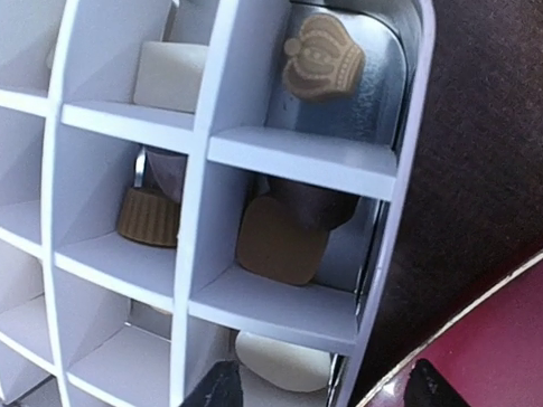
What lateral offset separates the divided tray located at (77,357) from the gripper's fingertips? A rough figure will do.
Probably 3 inches left.
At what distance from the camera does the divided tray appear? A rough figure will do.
Roughly 4 inches from the viewpoint.
